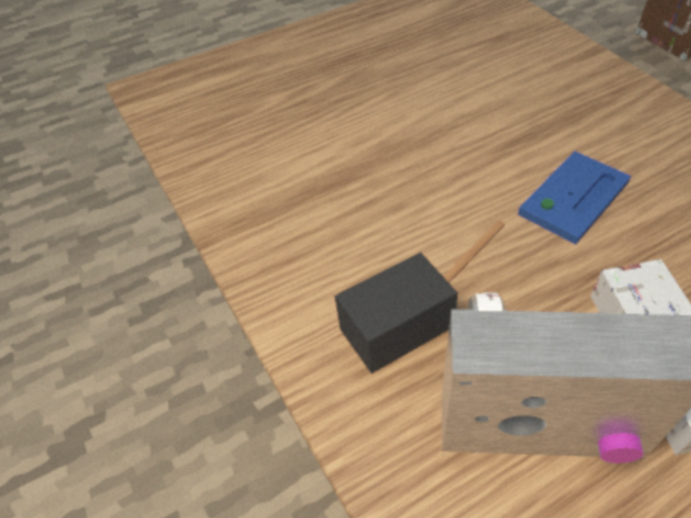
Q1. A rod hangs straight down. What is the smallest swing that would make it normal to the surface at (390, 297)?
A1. roughly 0 degrees

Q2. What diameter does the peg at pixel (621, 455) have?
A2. roughly 4.0 centimeters

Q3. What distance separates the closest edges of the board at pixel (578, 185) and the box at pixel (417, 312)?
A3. roughly 19.6 centimeters

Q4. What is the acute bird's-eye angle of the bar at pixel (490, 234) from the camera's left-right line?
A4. roughly 48 degrees

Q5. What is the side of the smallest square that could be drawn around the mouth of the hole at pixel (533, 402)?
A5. roughly 2.2 centimeters

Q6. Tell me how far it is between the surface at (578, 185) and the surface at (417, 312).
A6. roughly 36.4 centimeters

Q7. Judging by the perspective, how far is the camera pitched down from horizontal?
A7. roughly 49 degrees

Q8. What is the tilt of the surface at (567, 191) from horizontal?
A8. roughly 1 degree

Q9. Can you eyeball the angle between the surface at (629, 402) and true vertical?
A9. roughly 0 degrees

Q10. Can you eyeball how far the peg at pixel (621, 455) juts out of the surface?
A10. roughly 1.5 centimeters

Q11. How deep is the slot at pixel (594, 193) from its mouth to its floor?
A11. roughly 0.9 centimeters

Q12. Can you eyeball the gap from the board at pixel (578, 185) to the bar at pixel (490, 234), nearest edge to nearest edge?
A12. roughly 3.0 centimeters

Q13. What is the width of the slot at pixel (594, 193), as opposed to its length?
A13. roughly 1.9 centimeters

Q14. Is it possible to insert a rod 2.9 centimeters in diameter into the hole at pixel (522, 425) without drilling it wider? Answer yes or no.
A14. yes

